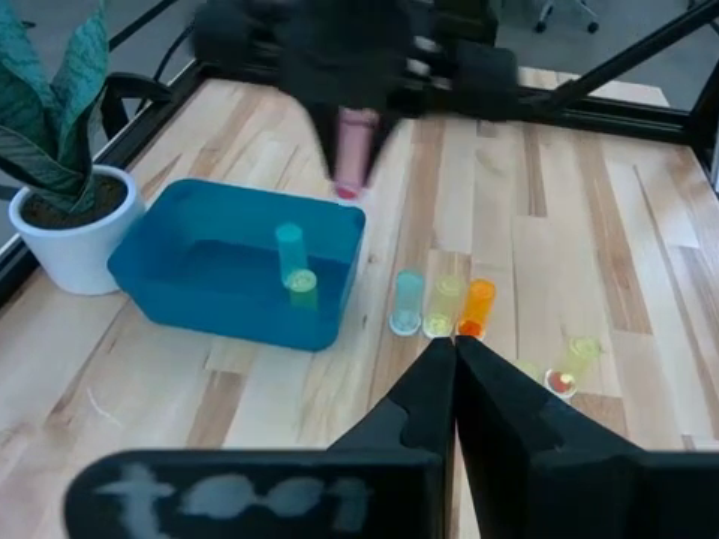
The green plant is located 0.385 m from the end effector's fingertips.
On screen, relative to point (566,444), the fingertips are higher.
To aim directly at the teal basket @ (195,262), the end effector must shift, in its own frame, down.
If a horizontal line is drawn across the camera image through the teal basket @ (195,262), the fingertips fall below it.
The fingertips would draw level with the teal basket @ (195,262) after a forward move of 0.339 m.
